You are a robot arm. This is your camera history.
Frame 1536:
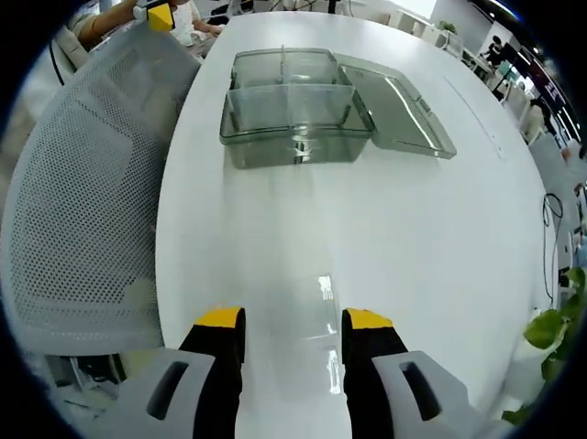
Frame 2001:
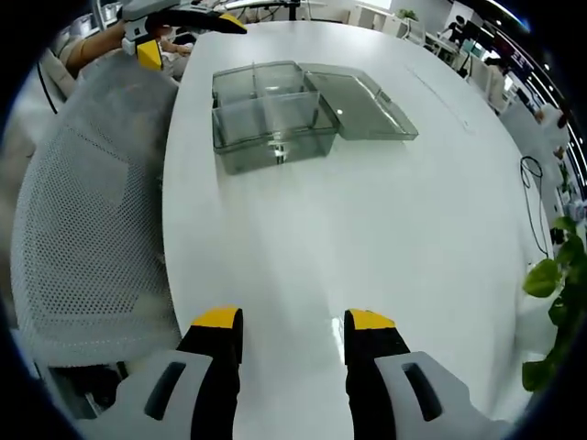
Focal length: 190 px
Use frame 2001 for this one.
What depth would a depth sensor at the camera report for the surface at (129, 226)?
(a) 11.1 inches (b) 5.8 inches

b

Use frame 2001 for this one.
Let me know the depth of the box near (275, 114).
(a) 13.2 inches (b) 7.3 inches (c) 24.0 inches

b

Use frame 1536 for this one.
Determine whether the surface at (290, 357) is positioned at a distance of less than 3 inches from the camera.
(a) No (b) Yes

a

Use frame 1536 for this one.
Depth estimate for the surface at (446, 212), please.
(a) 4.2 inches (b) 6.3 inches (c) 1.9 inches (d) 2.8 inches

b

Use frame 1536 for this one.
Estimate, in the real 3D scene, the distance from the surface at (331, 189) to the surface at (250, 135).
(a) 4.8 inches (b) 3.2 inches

b

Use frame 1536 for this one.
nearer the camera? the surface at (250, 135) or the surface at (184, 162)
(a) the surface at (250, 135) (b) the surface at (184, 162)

a

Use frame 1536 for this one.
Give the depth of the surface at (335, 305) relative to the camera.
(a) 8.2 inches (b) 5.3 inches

b

